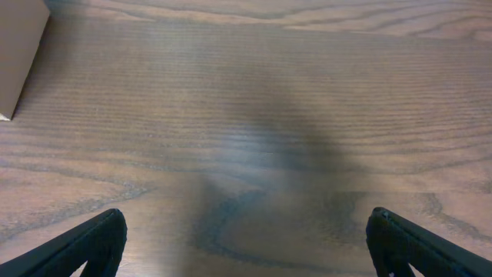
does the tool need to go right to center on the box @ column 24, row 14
No

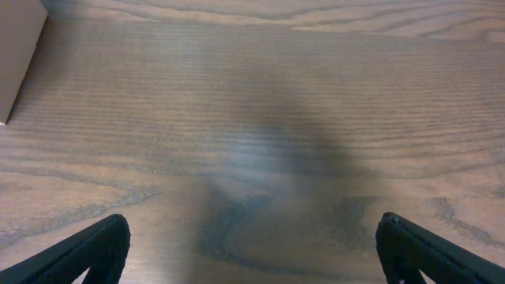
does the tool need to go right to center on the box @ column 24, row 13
No

